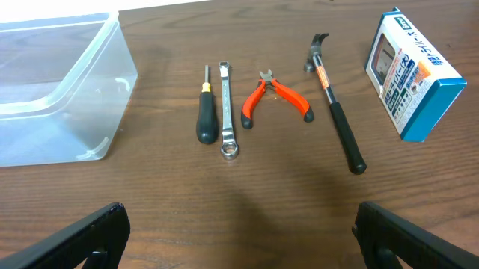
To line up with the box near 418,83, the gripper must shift right.
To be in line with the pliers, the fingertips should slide 4 centimetres to the right.
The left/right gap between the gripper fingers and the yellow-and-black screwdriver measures 3 centimetres to the left.
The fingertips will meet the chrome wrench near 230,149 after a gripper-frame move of 1 centimetre to the left, 5 centimetres down and 16 centimetres forward.
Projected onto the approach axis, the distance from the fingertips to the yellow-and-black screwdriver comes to 18 centimetres.
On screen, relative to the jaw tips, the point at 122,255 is lower.
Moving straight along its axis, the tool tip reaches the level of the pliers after 25 centimetres.
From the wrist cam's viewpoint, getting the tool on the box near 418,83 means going up.
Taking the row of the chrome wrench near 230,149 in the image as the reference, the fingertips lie below it.
